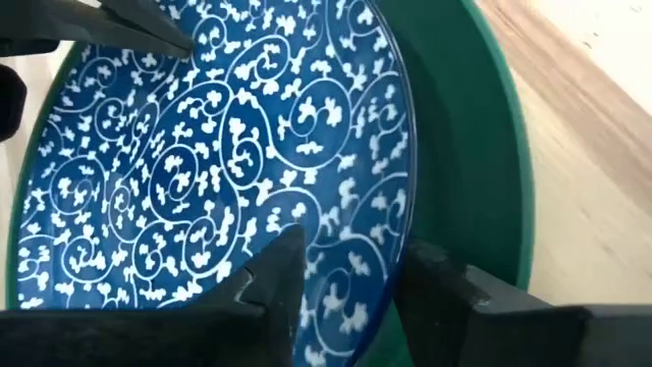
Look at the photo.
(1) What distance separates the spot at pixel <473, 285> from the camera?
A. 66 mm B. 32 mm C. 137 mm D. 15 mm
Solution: A.
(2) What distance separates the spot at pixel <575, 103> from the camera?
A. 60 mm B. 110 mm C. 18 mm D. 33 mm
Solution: B.
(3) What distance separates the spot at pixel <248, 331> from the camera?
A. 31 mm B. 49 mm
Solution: B.
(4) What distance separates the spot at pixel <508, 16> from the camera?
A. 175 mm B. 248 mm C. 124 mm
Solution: C.
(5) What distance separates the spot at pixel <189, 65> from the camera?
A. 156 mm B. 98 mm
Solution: A.
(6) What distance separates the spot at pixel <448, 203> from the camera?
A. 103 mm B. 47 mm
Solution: A.
